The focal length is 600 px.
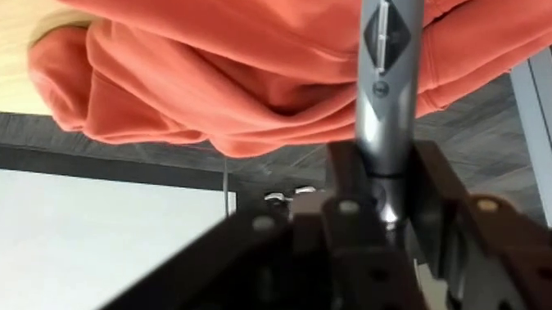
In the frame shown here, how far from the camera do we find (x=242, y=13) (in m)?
0.389

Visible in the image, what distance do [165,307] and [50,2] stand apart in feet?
1.372

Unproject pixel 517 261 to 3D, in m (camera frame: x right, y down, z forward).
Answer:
(0.040, 0.018, 0.102)

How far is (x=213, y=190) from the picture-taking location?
3245 millimetres

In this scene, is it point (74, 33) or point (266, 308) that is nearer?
point (266, 308)

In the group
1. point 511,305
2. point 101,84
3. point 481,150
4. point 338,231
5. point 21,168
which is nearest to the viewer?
point 511,305

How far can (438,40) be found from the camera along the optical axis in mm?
431

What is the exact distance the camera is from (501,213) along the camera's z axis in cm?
12.7

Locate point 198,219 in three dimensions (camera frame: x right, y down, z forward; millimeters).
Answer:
(-401, 333, 3140)

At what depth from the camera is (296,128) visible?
1.474 ft

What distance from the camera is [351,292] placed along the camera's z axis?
0.312ft

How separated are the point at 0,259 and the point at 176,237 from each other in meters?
0.809

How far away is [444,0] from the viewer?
417 mm

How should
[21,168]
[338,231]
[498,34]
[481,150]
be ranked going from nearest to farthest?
1. [338,231]
2. [498,34]
3. [21,168]
4. [481,150]

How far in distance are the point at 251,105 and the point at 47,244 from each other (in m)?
2.545

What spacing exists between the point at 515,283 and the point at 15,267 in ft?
9.239

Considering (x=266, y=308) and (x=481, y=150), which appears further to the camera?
(x=481, y=150)

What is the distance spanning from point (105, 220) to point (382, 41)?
288.6cm

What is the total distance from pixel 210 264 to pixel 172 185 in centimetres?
307.2

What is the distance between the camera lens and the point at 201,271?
4.19 inches

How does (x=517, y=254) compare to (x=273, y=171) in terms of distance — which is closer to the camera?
(x=517, y=254)

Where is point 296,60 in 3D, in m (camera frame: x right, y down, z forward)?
(0.014, -0.064, 0.407)

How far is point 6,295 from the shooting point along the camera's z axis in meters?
2.559
